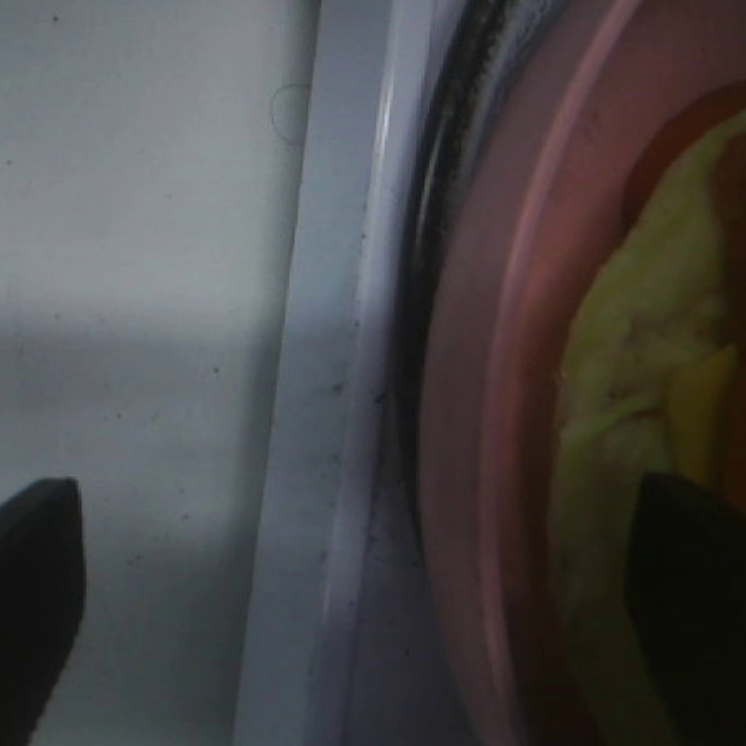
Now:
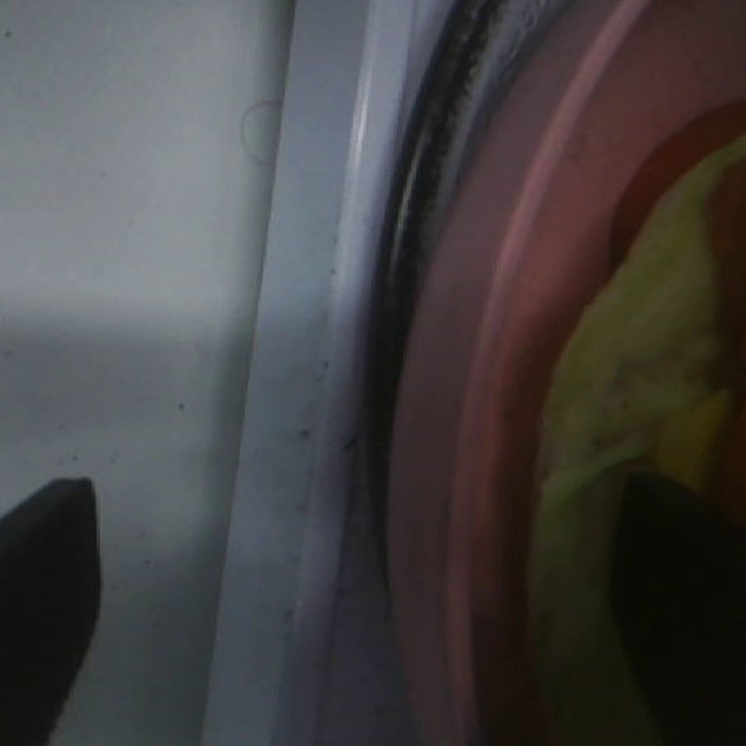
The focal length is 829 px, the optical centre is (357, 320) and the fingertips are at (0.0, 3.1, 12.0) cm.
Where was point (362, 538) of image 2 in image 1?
[392, 486]
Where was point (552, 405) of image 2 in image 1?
[569, 359]
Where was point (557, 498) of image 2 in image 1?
[575, 445]
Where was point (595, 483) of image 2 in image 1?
[610, 432]
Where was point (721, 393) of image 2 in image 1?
[727, 349]
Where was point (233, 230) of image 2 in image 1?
[264, 206]
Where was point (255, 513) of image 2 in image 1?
[290, 463]
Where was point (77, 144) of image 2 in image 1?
[118, 124]
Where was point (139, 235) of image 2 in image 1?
[175, 210]
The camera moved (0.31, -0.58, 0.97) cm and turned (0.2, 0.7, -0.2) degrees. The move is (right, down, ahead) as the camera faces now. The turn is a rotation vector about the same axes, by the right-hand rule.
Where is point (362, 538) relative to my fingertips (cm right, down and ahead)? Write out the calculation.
Match in image 1: (392, 486)
Lens distortion: small
Corrected for the turn = (392, 486) rotated by (-0.2, -0.7, 0.2) degrees = (381, 489)
Disparity in y = 489 - 538 = -49 px
Pixels from centre = 489 - 320 = 169 px
Depth = (focal length * move down - pixels from centre * move ahead) / disparity = (829 * (-0.58) - 169 * 0.97) / (-49) = (-480.82 - 163.93) / (-49) = -644.75 / (-49) = 13.2 cm
Right of the camera = (x - centre x) * depth / focal length = (362 - 357) * 13.2 / 829 = 0.1 cm
Down from the camera = (y - centre y) * depth / focal length = (538 - 320) * 13.2 / 829 = 3.5 cm
From the fingertips = (right, down, depth) - fingertips = (0.1, 3.5, 13.2) - (0.0, 3.1, 12.0) = (0.1, 0.4, 1.2) cm
Between the fingers? maybe
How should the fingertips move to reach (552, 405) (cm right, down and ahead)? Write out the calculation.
Match in image 1: (569, 359)
Lens distortion: small
Corrected for the turn = (569, 359) rotated by (-0.2, -0.7, 0.2) degrees = (558, 362)
Disparity in y = 362 - 405 = -43 px
Pixels from centre = 362 - 320 = 42 px
Depth = (focal length * move down - pixels from centre * move ahead) / disparity = (829 * (-0.58) - 42 * 0.97) / (-43) = (-480.82 - 40.74) / (-43) = -521.56 / (-43) = 12.1 cm
Right of the camera = (x - centre x) * depth / focal length = (552 - 357) * 12.1 / 829 = 2.8 cm
Down from the camera = (y - centre y) * depth / focal length = (405 - 320) * 12.1 / 829 = 1.2 cm
From the fingertips = (right, down, depth) - fingertips = (2.8, 1.2, 12.1) - (0.0, 3.1, 12.0) = (2.8, -1.9, 0.1) cm
Between the fingers? maybe
